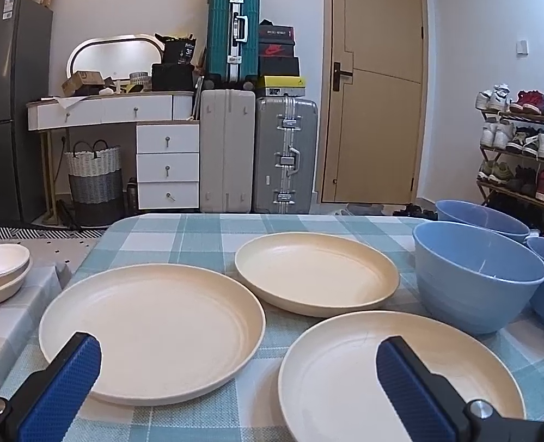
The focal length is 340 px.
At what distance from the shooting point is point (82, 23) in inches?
85.09

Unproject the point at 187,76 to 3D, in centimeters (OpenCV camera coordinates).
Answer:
(-57.1, -102.6, 214.8)

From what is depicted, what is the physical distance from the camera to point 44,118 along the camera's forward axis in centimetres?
190.8

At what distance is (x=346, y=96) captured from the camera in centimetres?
291.9

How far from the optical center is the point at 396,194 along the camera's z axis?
10.990ft

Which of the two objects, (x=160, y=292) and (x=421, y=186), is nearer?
(x=160, y=292)

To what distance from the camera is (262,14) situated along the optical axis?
2.564 m

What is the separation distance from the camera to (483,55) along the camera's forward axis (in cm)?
220.3

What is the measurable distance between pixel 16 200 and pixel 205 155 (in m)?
1.477

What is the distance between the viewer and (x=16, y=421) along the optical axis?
0.053 meters

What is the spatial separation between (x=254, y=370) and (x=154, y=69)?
2.291 meters

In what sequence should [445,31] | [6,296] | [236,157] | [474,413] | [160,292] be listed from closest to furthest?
1. [474,413]
2. [160,292]
3. [6,296]
4. [236,157]
5. [445,31]

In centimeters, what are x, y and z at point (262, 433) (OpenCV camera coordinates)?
(-0.4, 17.4, 23.5)

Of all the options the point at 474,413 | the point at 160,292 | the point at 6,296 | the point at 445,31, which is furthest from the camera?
the point at 445,31

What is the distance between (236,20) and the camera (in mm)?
2112

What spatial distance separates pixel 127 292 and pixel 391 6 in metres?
3.523

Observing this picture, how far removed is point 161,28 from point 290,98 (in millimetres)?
1281

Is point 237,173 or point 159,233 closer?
point 159,233

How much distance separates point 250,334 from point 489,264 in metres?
0.380

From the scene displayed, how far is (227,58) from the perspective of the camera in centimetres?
216.9

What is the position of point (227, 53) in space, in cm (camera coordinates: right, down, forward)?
(-29.0, -120.9, 218.0)

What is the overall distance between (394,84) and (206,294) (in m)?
3.189

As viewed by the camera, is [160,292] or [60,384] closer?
[60,384]
